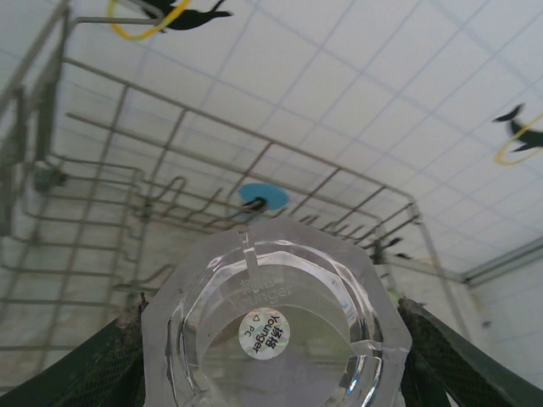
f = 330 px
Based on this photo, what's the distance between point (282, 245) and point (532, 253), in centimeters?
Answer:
roughly 87.1 cm
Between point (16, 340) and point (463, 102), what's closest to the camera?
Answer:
point (16, 340)
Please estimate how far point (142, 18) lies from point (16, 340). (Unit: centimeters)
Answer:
roughly 32.5 cm
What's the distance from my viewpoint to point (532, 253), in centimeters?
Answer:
roughly 73.6 cm
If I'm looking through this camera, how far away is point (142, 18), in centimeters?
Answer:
roughly 31.9 cm
